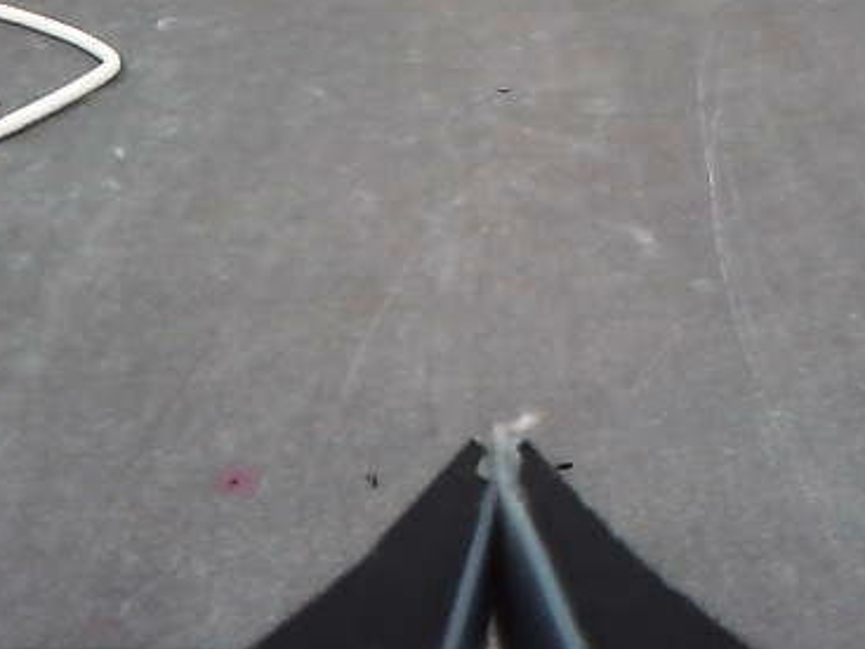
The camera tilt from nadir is 52°.
